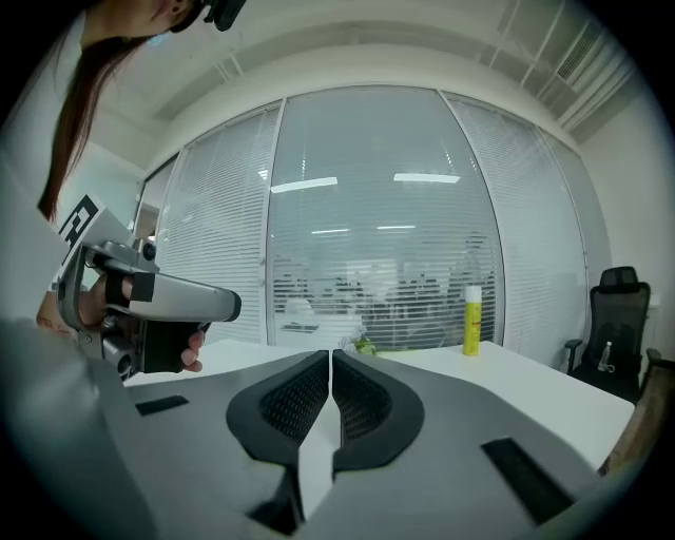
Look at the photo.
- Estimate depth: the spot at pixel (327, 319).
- Its depth is about 23.9 in.
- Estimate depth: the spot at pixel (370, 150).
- Its depth is about 25.4 in.
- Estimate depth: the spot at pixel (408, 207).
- Its depth is about 23.6 in.
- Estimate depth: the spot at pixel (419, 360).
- Its depth is about 18.0 in.
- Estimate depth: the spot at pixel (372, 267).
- Its depth is about 23.7 in.
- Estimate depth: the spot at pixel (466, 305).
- Its depth is about 17.6 in.
